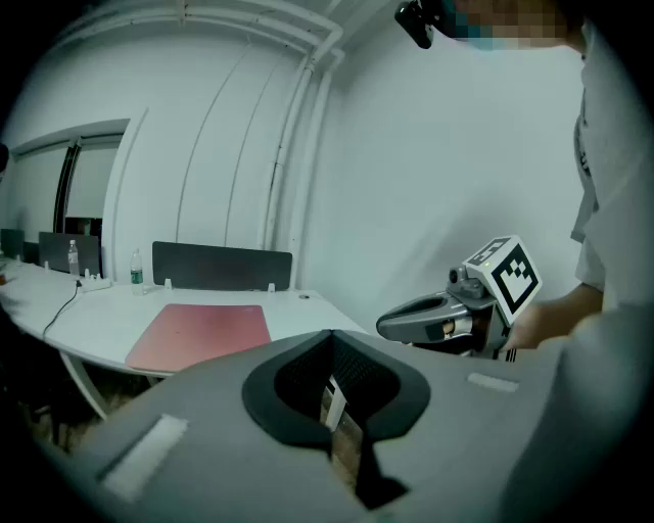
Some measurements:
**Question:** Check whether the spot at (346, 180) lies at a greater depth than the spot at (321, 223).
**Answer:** No.

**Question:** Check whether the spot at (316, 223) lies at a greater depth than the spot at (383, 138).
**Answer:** Yes.

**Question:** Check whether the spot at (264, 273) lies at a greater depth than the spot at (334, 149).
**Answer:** No.

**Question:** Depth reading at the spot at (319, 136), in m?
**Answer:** 0.997

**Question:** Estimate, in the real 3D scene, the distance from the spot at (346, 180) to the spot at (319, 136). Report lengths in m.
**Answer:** 0.456

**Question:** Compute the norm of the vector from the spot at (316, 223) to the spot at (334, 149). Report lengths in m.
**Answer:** 0.659

